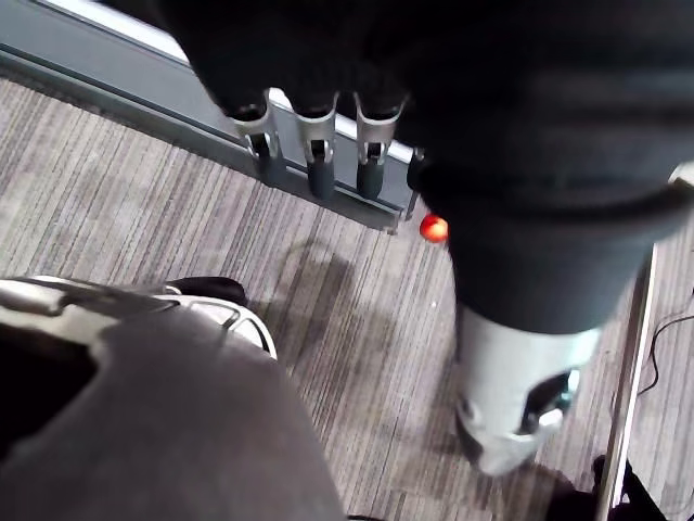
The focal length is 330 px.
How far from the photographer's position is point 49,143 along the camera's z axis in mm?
512

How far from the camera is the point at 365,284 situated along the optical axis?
1.999 feet

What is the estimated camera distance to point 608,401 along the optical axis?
2.280ft

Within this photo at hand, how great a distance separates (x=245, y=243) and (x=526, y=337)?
1.803ft

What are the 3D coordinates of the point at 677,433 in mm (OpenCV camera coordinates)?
(721, 366, 725)

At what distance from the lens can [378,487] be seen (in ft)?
1.930

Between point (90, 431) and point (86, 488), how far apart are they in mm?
17

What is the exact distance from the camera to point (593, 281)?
0.062 meters

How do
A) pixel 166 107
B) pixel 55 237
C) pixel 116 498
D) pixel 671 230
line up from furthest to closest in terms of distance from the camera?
pixel 55 237 → pixel 166 107 → pixel 116 498 → pixel 671 230

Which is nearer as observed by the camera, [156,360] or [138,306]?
[156,360]

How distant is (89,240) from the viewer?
0.516 meters

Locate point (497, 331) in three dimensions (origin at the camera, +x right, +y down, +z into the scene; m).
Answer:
(0.032, 0.014, 0.075)

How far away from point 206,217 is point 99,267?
7.00 inches

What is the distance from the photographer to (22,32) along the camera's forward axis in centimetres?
39.0

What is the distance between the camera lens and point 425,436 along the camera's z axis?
61.1 cm

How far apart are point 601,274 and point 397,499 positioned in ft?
2.214

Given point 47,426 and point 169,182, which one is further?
point 169,182

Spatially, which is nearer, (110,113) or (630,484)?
(110,113)

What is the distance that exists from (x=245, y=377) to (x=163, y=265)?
477 mm

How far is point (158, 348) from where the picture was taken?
13.1 cm

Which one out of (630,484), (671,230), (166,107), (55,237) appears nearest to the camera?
(671,230)

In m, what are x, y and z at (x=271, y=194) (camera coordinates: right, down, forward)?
(-0.151, -0.135, 0.586)

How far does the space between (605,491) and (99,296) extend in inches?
28.44
